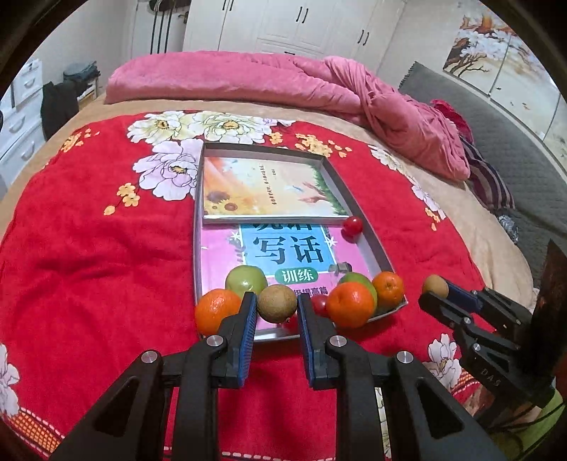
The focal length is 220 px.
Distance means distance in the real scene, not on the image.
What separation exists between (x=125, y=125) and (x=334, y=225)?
1.537 feet

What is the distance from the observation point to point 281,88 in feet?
1.907

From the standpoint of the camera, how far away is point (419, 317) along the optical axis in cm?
24.5

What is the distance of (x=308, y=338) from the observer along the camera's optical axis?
3.31 inches

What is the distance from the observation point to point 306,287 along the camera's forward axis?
237 mm

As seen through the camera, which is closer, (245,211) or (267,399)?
(267,399)

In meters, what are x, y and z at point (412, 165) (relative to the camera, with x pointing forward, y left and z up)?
(0.630, -0.467, 0.272)

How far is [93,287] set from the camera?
17.0cm

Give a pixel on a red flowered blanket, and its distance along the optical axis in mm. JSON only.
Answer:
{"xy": [106, 255], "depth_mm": 191}

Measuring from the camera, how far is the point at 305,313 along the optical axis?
0.329ft

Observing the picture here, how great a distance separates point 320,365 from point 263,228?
8.47 inches

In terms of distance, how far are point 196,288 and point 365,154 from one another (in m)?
0.494

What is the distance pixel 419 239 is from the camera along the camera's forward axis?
348 millimetres

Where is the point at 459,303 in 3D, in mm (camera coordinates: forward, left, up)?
(149, -171, -57)

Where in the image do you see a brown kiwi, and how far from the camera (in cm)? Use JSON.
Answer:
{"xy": [276, 303], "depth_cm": 11.5}

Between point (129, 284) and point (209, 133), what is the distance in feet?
1.070

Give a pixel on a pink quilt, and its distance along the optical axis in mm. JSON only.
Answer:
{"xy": [269, 80], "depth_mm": 573}

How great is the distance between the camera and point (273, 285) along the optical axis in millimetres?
122

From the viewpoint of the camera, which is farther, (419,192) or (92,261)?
(419,192)

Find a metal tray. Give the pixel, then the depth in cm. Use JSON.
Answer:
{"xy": [375, 244], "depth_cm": 28.0}

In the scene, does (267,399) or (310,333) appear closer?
(310,333)
